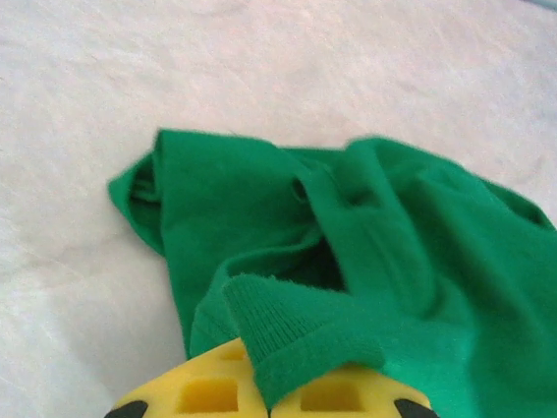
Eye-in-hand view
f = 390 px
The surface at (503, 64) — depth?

0.456 metres

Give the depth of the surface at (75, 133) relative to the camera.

0.229 metres

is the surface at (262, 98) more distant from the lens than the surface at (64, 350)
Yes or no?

yes

